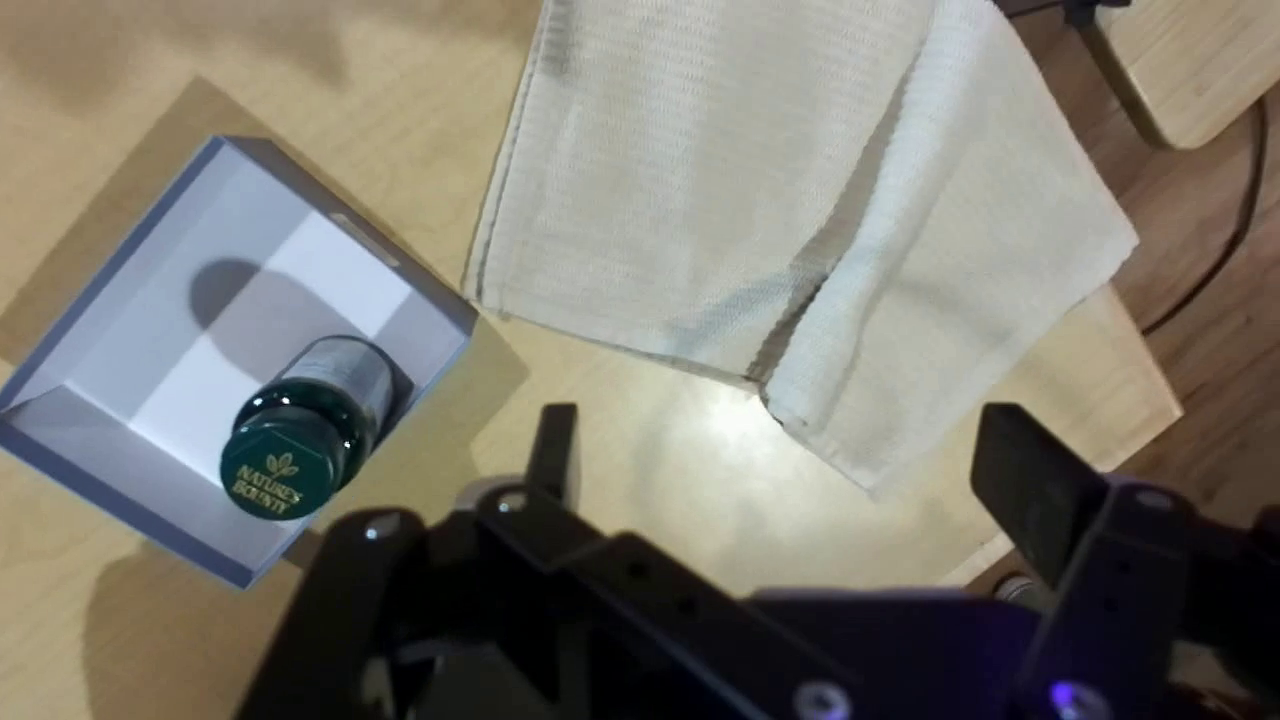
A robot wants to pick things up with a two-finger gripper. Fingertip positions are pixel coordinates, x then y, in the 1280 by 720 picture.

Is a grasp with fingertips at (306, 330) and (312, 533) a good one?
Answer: Yes

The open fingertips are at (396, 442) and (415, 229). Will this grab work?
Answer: No

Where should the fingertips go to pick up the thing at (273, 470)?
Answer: [[225, 381], [382, 483]]

